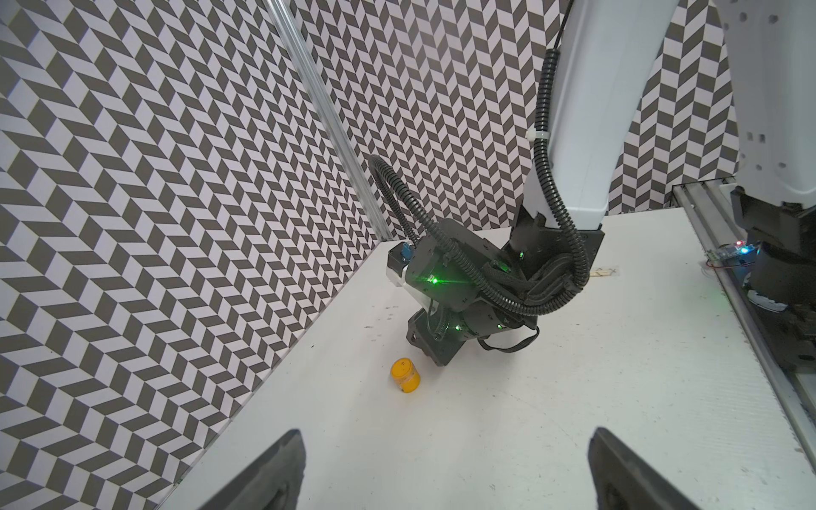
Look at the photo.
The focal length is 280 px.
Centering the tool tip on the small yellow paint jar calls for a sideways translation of 4.0cm left.
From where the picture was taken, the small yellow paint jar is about 39.2cm away.
